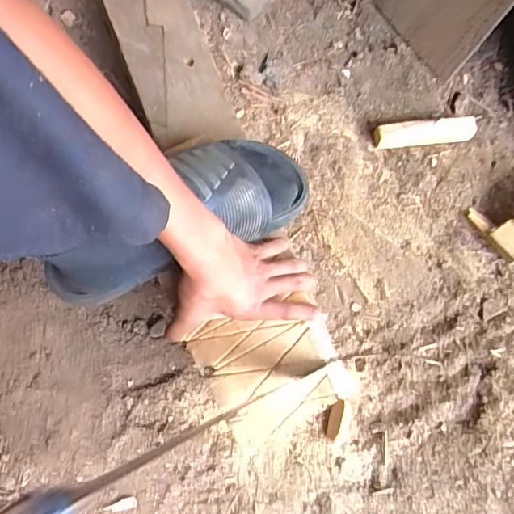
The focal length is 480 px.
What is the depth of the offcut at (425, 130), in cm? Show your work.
Endpoints: (372, 137), (477, 128)
True size ≈ 14.0 cm
Size in the image = √((477 - 372)² + (137 - 128)²) = 105 px
Distance = focal length · true size / size in the image = 480 · 14.0 / 105 = 64.0 cm
